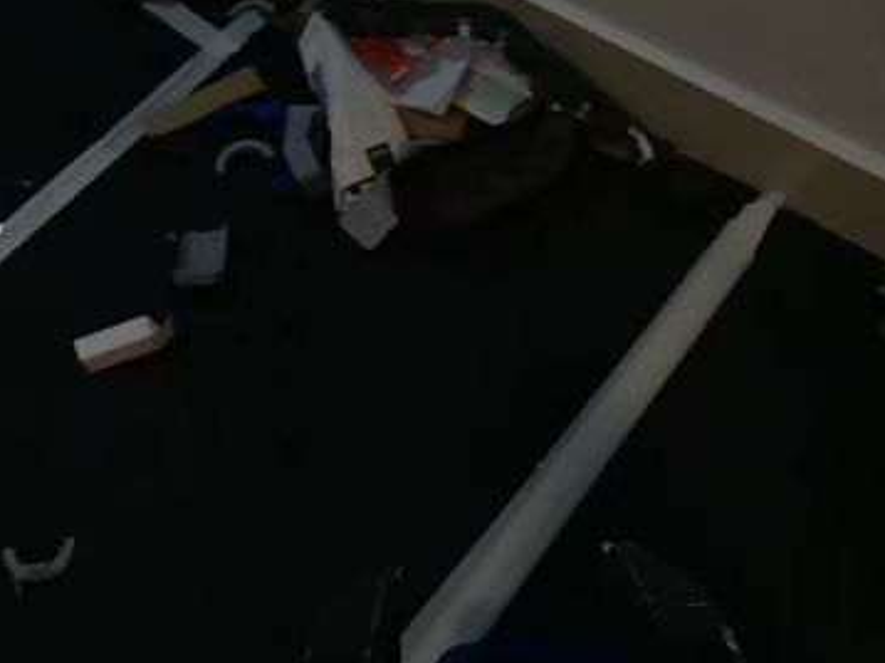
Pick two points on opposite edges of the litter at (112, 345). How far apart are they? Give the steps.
True size ≈ 9.0 cm
Edges: (77, 357), (171, 326)
Apparent size = √((171 - 77)² + (357 - 326)²) = 99 px
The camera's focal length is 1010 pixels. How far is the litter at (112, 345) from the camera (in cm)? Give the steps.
Distance from the camera = focal length × true size / apparent size = 1010 × 9.0 / 99 = 91.8 cm
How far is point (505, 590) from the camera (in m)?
0.824
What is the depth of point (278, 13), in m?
1.093
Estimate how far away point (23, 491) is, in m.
0.902
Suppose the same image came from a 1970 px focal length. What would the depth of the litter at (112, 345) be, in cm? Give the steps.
Distance from the camera = focal length × true size / apparent size = 1970 × 9.0 / 99 = 179.1 cm
